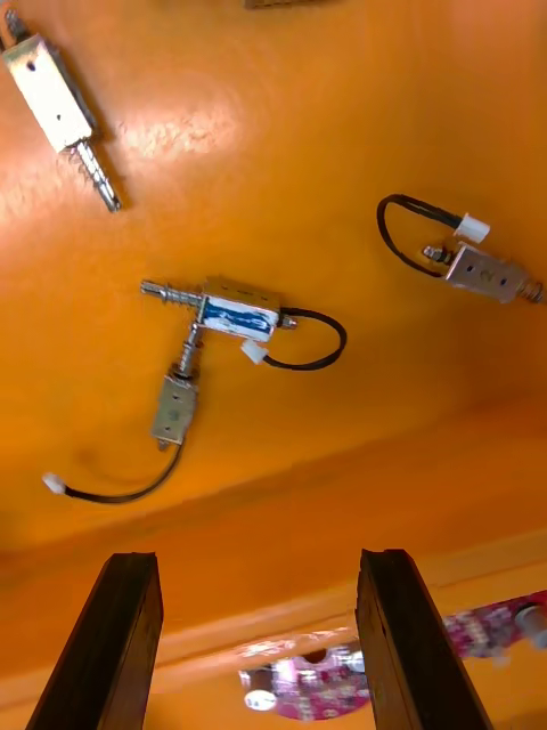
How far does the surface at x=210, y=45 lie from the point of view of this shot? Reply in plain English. That's 5.7 inches.
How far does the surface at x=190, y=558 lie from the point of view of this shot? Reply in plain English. That's 7.6 inches.
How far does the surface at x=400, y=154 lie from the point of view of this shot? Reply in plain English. That's 6.3 inches.
